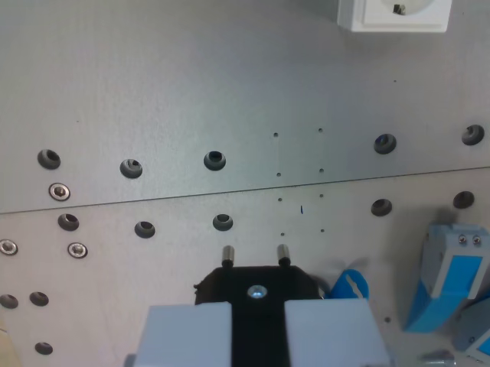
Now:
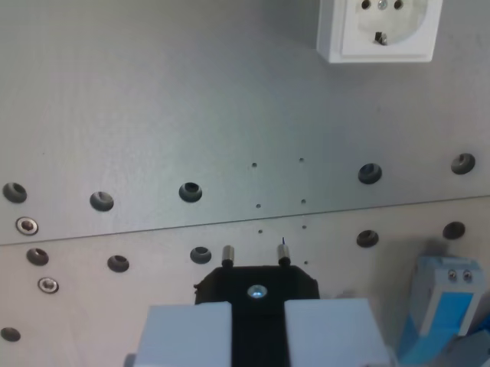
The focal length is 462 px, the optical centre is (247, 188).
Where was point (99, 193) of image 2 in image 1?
[129, 161]
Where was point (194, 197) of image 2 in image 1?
[218, 165]
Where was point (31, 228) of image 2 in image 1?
[63, 194]
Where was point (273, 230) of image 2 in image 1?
[292, 199]
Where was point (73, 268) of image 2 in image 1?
[102, 234]
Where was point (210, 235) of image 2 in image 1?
[232, 202]
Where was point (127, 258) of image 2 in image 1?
[153, 225]
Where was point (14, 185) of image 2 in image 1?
[49, 152]
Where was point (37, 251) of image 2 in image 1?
[67, 217]
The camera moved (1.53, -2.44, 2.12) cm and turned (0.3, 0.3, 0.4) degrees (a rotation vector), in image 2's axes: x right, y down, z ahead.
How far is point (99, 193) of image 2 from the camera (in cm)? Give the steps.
Match in image 1: (129, 161)
Lens distortion: small
Corrected for the turn = (129, 161) rotated by (-0.3, -0.3, -0.4) degrees = (126, 164)
Parallax in y = 164 - 193 = -29 px
Pixels from centre = 164 - 188 = -24 px
Depth = (focal length · move down - pixels from centre · move ahead) / parallax = (462 · (-2.44) - (-24) · 2.12) / (-29) = (-1127.28 - (-50.88)) / (-29) = -1076.4 / (-29) = 37.1 cm
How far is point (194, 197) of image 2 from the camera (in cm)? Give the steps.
Match in image 1: (218, 165)
Lens distortion: small
Corrected for the turn = (218, 165) rotated by (-0.3, -0.3, -0.4) degrees = (215, 168)
Parallax in y = 168 - 197 = -29 px
Pixels from centre = 168 - 188 = -20 px
Depth = (focal length · move down - pixels from centre · move ahead) / parallax = (462 · (-2.44) - (-20) · 2.12) / (-29) = (-1127.28 - (-42.4)) / (-29) = -1084.88 / (-29) = 37.4 cm
